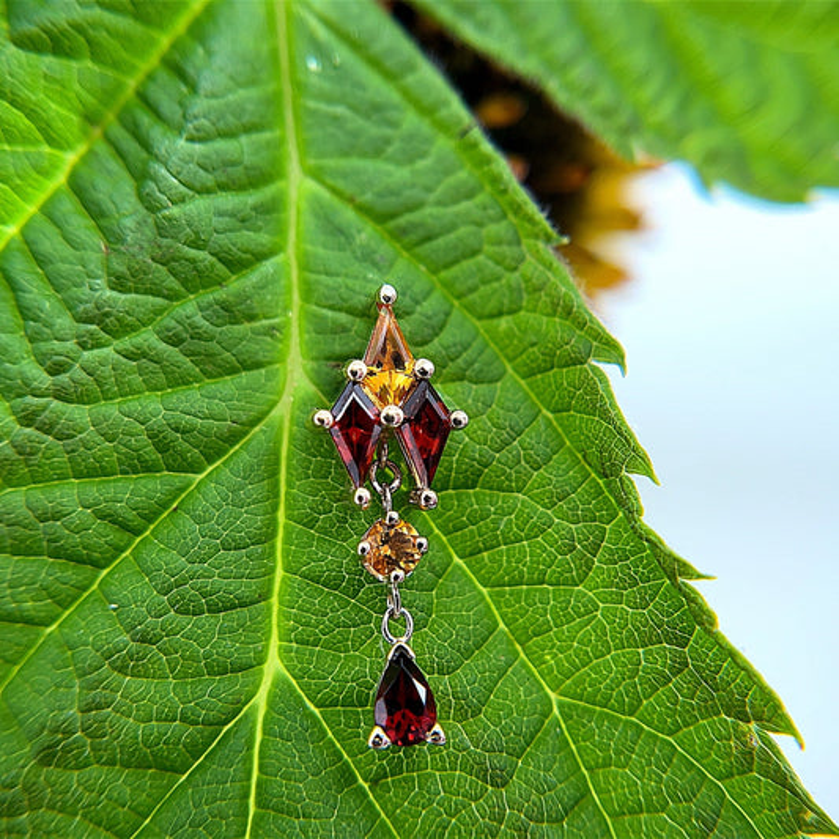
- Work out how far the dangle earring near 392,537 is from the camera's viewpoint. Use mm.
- Approx. 77 mm
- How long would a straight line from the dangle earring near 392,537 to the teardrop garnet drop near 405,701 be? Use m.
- Approx. 0.010 m
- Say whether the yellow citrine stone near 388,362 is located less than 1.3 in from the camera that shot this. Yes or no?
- No
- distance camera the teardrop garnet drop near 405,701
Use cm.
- Approx. 7.6 cm
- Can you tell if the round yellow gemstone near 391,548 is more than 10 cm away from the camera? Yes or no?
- No
